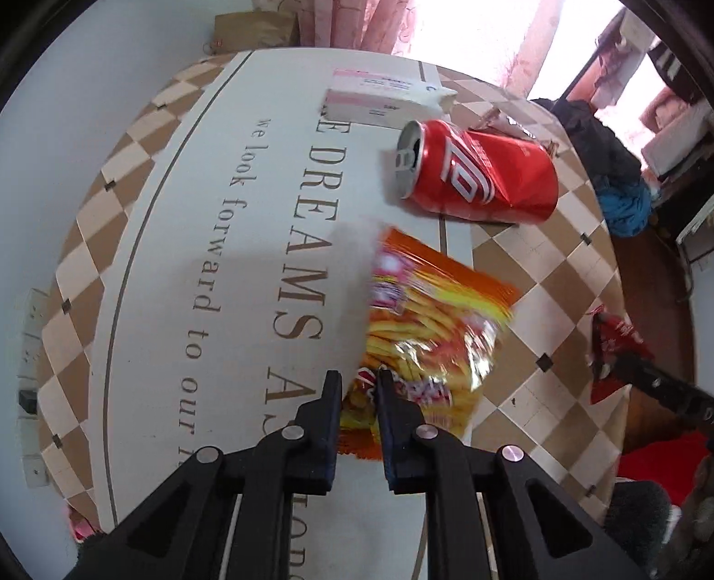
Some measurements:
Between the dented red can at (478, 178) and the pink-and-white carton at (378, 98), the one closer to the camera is the dented red can.
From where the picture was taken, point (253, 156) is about 18.1 cm away.
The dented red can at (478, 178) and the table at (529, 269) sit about 8.4 cm from each other.
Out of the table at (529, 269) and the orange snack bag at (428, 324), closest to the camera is the orange snack bag.
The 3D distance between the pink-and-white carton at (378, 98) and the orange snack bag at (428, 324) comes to 16.6 cm.
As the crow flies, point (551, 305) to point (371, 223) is 14.1 cm.
